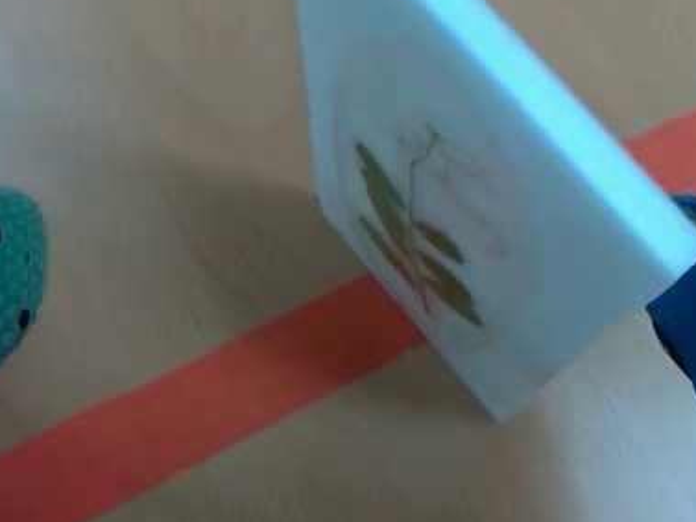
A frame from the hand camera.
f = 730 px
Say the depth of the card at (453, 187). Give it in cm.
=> 9.4 cm
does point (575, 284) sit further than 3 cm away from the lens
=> Yes
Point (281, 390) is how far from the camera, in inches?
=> 6.3 in
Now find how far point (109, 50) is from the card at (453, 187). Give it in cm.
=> 13.0 cm
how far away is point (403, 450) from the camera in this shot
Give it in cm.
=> 15.6 cm
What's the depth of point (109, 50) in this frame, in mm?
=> 189 mm
